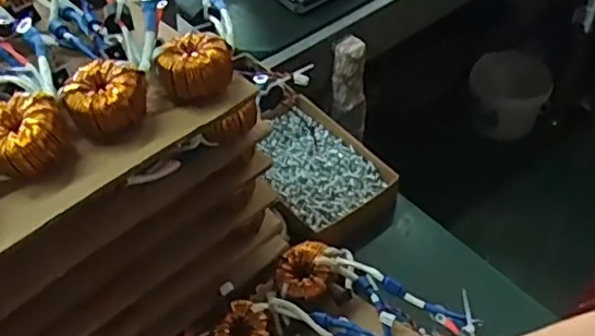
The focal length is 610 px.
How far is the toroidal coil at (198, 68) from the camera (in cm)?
52.5
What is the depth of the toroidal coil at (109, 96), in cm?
49.5
